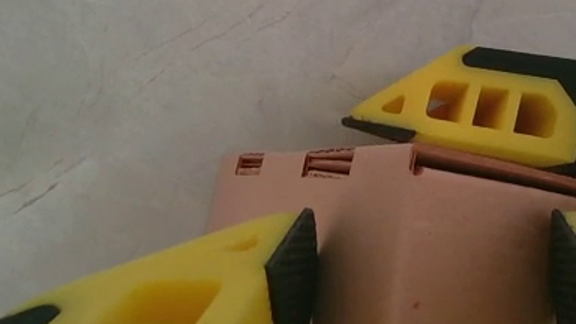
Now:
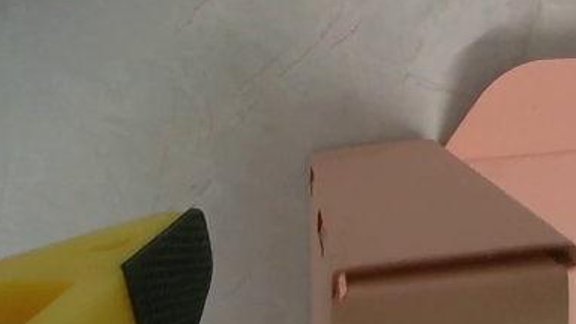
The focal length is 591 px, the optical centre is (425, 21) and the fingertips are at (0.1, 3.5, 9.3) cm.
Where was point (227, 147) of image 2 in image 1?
[114, 120]
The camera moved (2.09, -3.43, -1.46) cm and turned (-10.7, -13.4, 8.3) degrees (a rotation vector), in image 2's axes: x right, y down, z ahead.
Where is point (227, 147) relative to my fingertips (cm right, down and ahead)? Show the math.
In image 1: (114, 120)
Lens distortion: small
With the camera's turn undone = (114, 120) rotated by (10.7, 13.4, -8.3) degrees = (285, 35)
Parallax in y = 35 - 147 = -112 px
Pixels from centre = 35 - 21 = 14 px
Depth = (focal length × move down - pixels from centre × move ahead) / parallax = (591 × (-3.43) - 14 × (-1.46)) / (-112) = (-2027.13 - (-20.44)) / (-112) = -2006.69 / (-112) = 17.9 cm
Right of the camera = (x - centre x) × depth / focal length = (227 - 425) × 17.9 / 591 = -6.0 cm
Down from the camera = (y - centre y) × depth / focal length = (147 - 21) × 17.9 / 591 = 3.8 cm
Offset = (right, down, depth) - fingertips = (-6.0, 3.8, 17.9) - (0.1, 3.5, 9.3) = (-6.1, 0.3, 8.6) cm
Between the fingers? no
